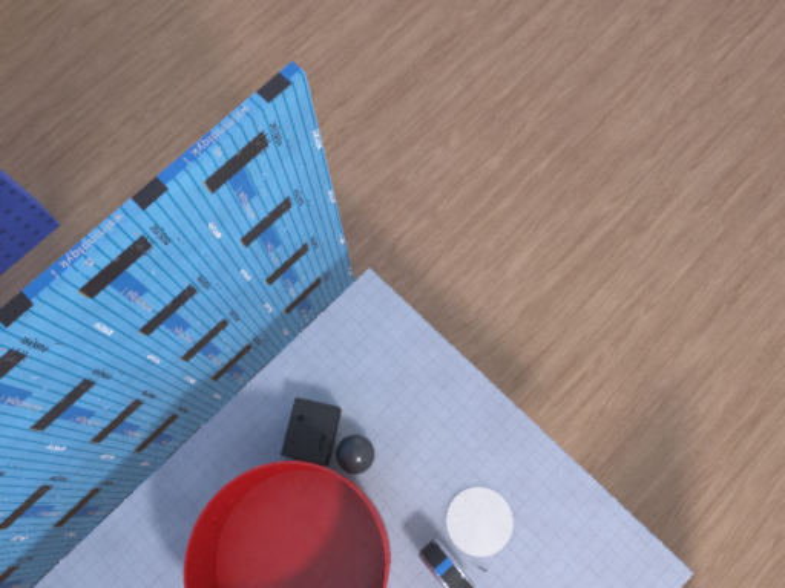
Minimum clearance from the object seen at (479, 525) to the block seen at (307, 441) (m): 0.188
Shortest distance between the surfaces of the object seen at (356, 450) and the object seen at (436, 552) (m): 0.133
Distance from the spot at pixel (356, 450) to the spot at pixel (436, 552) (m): 0.176
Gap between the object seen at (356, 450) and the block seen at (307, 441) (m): 0.009
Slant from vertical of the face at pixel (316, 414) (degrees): 90
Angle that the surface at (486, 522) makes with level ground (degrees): 0
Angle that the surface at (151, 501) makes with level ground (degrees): 0
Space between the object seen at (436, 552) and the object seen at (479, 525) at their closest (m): 0.014
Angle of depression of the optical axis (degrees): 73
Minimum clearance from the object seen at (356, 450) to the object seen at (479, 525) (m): 0.129
